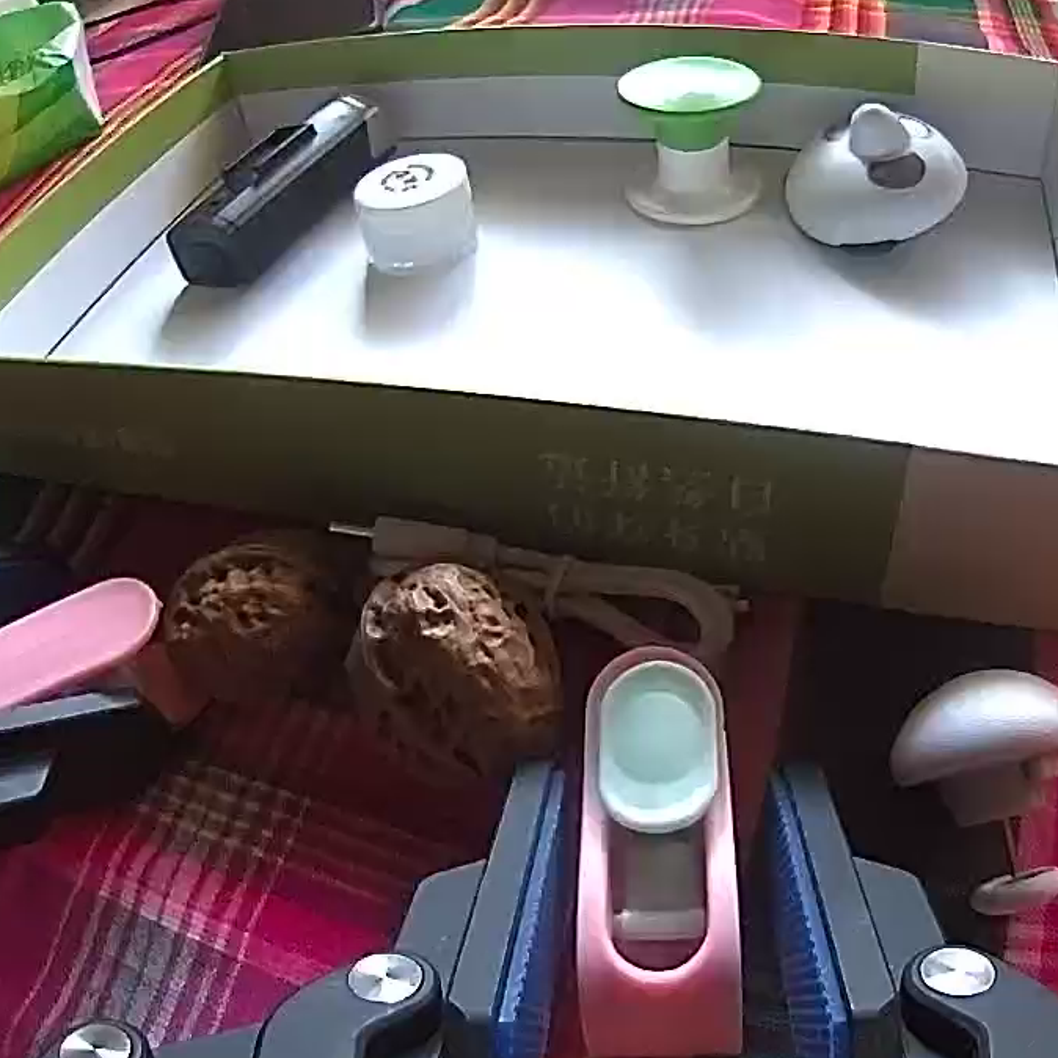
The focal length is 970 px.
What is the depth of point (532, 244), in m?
0.22
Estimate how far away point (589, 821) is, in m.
0.11
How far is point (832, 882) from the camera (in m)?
0.09
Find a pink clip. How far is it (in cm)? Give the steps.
Pixel: (660, 909)
Edge pixels: (580, 855), (735, 849)
Span in the image = √((735 - 580)² + (855 - 849)²) = 155 px
Physical span ≈ 1.8 cm
Distance from the camera = focal length · physical span / span in the image = 970 · 1.8 / 155 = 11.3 cm
